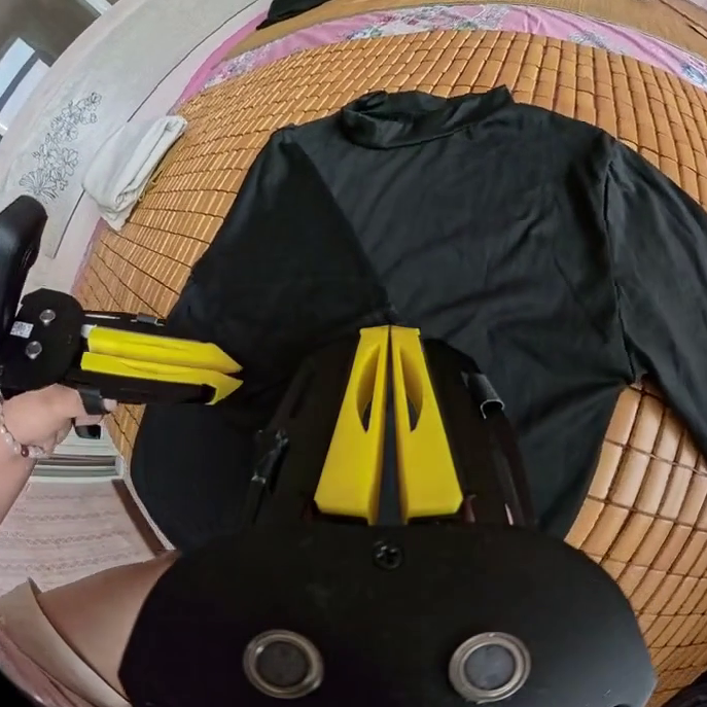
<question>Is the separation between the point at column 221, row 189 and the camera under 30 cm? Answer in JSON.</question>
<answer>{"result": false}</answer>
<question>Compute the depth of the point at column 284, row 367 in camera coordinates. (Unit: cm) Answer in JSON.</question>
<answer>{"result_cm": 25.3}</answer>
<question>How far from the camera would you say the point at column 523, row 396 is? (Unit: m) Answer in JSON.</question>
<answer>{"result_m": 0.171}</answer>
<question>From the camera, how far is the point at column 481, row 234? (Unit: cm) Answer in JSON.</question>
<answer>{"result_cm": 20.5}</answer>
